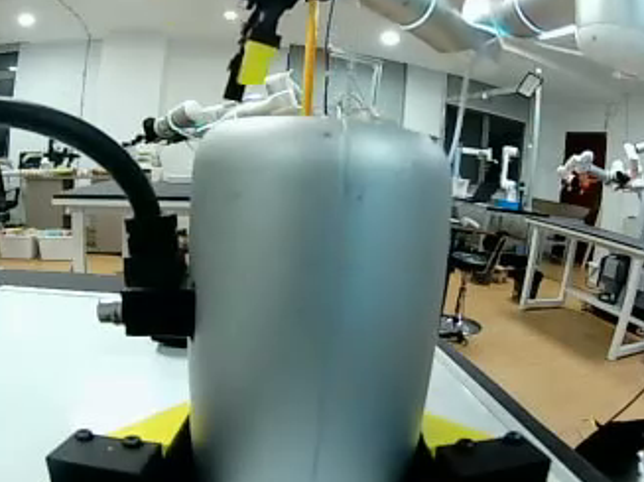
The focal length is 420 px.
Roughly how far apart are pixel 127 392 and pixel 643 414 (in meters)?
2.298

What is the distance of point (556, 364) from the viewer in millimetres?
2123

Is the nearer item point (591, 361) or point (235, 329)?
point (235, 329)

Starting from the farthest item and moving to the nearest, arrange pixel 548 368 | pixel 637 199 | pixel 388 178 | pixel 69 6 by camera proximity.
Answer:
pixel 637 199
pixel 69 6
pixel 548 368
pixel 388 178

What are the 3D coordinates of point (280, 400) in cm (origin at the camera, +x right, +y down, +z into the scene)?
(-0.7, 2.9, 7.1)

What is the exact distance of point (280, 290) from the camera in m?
0.069

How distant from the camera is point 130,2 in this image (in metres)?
3.397

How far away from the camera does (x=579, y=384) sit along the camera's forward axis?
1876 millimetres

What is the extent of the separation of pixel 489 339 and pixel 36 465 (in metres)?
2.660

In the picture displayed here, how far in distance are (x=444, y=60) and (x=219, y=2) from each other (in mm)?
2881

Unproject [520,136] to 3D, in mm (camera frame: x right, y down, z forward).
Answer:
(2861, -1522, 5376)

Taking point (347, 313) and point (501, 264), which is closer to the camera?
point (347, 313)

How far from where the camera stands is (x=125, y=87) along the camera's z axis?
14.434 ft

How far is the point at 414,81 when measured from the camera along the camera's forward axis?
16.387 feet

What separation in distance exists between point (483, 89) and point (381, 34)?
1831 millimetres

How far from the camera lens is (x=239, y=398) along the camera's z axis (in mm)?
73

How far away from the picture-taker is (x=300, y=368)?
7.0cm

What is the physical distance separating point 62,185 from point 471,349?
3717 mm

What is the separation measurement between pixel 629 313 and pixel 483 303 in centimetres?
127.9

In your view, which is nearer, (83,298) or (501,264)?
(83,298)

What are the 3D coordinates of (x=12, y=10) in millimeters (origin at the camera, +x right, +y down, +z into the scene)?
(-3227, -2523, 2986)

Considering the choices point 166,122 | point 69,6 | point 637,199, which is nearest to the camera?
point 166,122

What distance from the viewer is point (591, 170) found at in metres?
3.048
